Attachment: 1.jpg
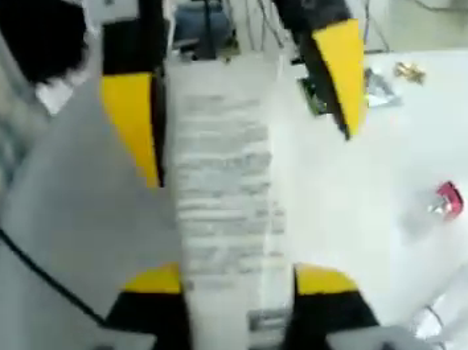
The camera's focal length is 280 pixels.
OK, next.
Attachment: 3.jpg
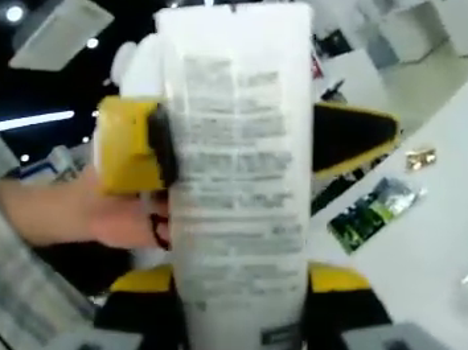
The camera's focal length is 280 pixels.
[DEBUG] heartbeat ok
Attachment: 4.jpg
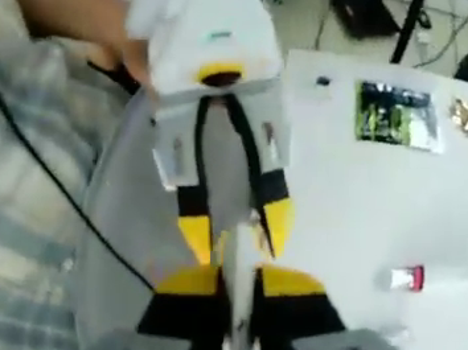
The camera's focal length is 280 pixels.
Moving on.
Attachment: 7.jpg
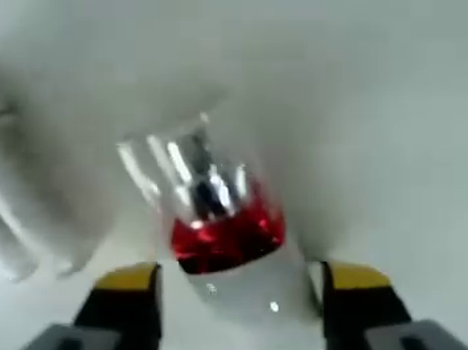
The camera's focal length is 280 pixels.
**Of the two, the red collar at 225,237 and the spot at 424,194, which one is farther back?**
the spot at 424,194

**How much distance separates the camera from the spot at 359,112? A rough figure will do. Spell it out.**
four inches

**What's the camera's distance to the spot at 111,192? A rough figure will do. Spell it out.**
five inches

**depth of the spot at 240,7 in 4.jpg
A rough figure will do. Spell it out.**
four inches

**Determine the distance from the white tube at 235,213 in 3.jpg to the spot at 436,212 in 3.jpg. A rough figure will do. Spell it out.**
fifteen inches

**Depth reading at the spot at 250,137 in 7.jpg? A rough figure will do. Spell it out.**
four inches

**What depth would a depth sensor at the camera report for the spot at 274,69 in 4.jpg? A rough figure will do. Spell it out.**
six inches

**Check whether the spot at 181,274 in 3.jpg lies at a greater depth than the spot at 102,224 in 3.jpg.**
no

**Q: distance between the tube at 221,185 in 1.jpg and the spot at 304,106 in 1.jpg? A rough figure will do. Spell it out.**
fourteen inches

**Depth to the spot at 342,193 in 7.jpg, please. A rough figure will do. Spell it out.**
four inches

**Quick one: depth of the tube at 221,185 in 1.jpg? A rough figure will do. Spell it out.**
three inches

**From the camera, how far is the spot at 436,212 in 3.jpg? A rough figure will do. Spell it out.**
twelve inches

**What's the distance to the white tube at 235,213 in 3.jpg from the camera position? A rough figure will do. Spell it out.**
three inches

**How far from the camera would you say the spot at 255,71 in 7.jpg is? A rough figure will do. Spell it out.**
four inches

